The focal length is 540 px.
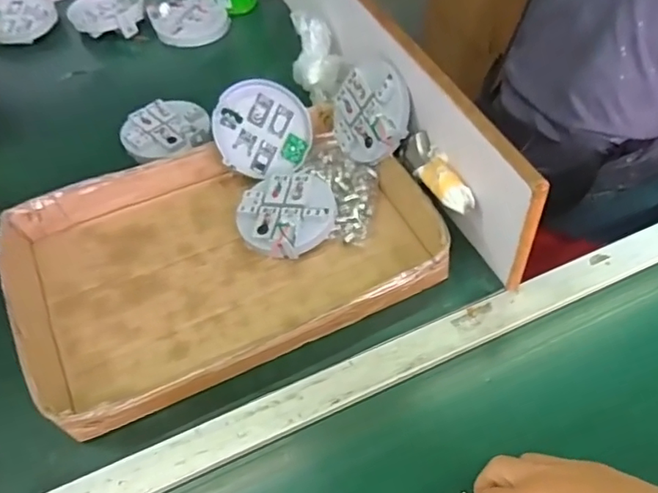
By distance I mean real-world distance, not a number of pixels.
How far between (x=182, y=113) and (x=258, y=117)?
12.5 cm

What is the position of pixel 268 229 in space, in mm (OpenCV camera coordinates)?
(-57, -12, 569)

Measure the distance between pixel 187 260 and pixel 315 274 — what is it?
0.136 metres

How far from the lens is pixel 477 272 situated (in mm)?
536

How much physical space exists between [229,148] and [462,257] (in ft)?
0.934

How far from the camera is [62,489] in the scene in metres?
0.444

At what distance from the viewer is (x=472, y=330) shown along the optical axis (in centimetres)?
50.0

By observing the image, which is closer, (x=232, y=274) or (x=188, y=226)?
(x=232, y=274)

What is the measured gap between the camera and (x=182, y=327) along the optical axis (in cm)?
53.0

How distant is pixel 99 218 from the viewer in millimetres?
627

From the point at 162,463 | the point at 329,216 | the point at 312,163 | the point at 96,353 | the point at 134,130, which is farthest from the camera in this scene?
the point at 134,130

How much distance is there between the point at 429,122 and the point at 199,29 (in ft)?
1.440

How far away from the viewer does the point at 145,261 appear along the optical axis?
0.597 metres

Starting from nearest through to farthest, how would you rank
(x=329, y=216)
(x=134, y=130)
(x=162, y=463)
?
(x=162, y=463), (x=329, y=216), (x=134, y=130)

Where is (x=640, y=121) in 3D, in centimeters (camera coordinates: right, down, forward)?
(42.8, -16.9, 72.4)

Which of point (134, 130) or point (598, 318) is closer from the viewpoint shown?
point (598, 318)

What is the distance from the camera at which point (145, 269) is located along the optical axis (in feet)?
1.933

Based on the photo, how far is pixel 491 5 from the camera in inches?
54.17

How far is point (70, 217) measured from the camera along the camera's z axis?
62.7 cm

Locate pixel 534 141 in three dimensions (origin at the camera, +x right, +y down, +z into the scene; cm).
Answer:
(31.9, -15.8, 83.1)

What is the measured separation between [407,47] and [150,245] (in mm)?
335

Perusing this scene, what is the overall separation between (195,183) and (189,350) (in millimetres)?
217
